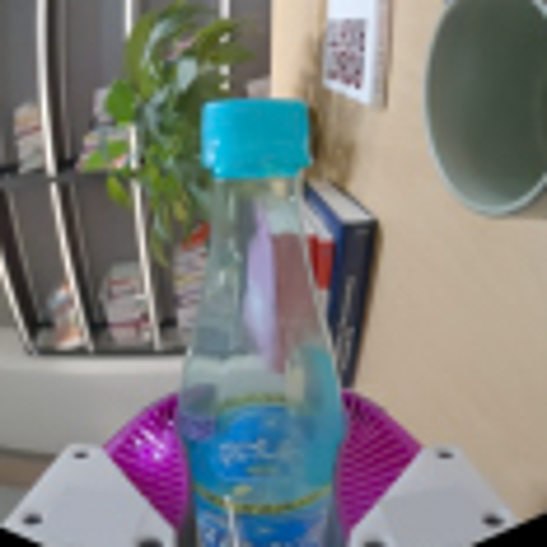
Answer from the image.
how far away is the surface at 184,254 from the surface at 21,151
Approx. 1.02 meters
how far away is the surface at 58,306 from the surface at 418,175
Approx. 2.25 meters
how far away is the surface at 521,376 from the surface at 2,334
Approx. 2.84 meters
